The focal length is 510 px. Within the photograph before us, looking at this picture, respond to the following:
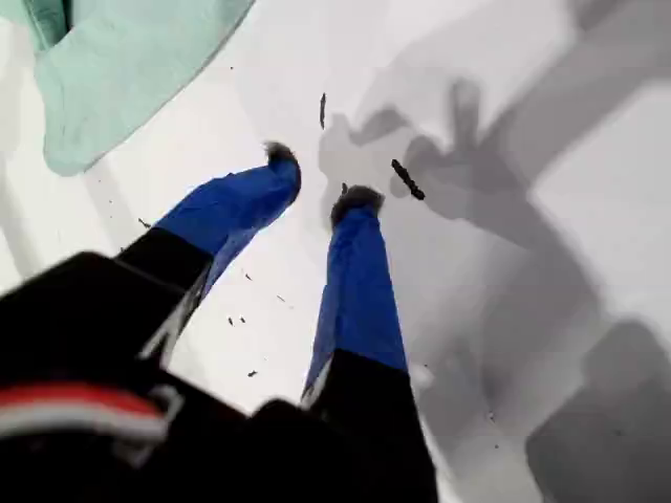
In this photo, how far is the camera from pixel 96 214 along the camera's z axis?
325mm

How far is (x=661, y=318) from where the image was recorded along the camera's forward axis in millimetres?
144

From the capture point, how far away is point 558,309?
16.1cm

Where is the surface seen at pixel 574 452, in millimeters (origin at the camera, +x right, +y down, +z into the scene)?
(79, 66, 169)

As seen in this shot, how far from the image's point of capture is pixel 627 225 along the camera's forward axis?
0.143 meters

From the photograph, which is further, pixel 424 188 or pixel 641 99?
pixel 424 188

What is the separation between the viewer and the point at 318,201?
8.29 inches

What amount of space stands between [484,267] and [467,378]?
44 millimetres

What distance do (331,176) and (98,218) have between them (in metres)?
0.192

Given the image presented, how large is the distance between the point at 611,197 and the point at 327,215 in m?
0.103

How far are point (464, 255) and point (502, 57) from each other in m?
0.063

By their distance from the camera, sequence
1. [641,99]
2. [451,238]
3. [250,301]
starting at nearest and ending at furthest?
[641,99] < [451,238] < [250,301]

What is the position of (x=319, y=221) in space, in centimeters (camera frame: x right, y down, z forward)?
(-0.5, -1.2, 21.3)

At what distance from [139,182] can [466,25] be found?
200 millimetres

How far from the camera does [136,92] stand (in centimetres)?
26.4

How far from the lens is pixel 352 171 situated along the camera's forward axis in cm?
19.6

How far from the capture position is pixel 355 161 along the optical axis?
194 millimetres

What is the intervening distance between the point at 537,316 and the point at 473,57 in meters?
0.084

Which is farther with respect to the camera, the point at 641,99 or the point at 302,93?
the point at 302,93

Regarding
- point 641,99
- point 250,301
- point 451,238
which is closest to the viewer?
point 641,99

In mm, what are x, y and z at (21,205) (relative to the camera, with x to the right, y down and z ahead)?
(-235, -35, 392)

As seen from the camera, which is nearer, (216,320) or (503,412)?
(503,412)

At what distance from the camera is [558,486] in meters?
0.175
